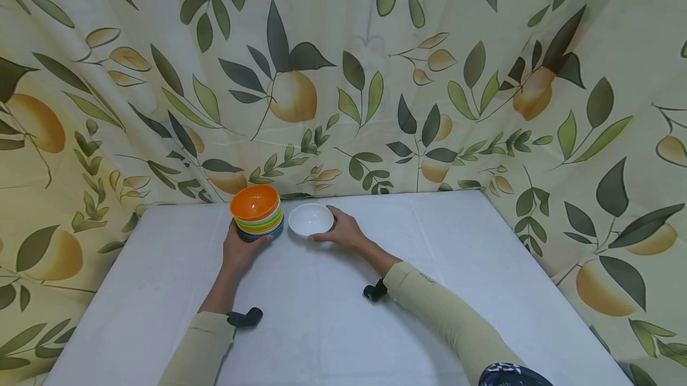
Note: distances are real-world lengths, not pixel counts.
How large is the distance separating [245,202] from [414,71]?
18.74 inches

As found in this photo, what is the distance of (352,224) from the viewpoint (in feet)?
1.917

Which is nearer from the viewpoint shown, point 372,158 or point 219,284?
point 219,284

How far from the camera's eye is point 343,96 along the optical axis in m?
0.527

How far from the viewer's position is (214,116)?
1.680 feet

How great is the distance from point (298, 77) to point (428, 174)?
459 millimetres

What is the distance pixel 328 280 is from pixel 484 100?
548 mm

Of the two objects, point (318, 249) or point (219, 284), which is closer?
point (219, 284)

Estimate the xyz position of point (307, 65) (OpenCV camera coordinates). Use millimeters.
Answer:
(-44, -251, 454)

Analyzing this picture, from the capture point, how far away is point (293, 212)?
0.647 m

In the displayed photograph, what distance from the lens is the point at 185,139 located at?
1.886 ft

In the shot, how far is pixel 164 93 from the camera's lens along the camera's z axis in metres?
0.489

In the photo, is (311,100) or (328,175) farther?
(328,175)

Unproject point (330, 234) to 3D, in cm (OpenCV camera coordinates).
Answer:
(-0.4, 10.3, 57.7)

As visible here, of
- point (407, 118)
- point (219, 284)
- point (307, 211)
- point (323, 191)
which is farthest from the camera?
point (323, 191)

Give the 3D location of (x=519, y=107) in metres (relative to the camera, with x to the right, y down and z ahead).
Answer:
(0.435, -0.223, 0.599)

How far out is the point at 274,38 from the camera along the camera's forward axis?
16.78 inches

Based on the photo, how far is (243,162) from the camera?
60.8 centimetres

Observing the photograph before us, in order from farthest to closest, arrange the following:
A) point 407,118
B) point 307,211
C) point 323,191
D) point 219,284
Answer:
point 323,191
point 307,211
point 407,118
point 219,284

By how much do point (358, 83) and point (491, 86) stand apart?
0.896ft

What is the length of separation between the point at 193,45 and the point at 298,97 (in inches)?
7.66

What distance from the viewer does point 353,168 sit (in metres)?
0.681

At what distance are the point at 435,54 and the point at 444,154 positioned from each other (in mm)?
272
